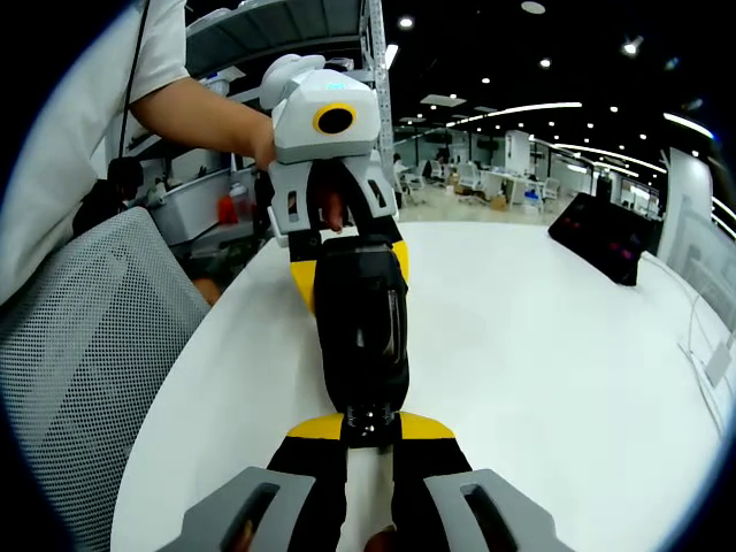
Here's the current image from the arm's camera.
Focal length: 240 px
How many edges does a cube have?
A cube has 12 edges.
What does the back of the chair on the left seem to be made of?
Grey mesh
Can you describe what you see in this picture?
A black object is between my gripper and another hand-held gripper above a white table, with a mesh chair, shelves and an open office around it.
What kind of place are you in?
I'm at a white table in an open office.
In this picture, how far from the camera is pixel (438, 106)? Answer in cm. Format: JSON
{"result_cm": 411.5}
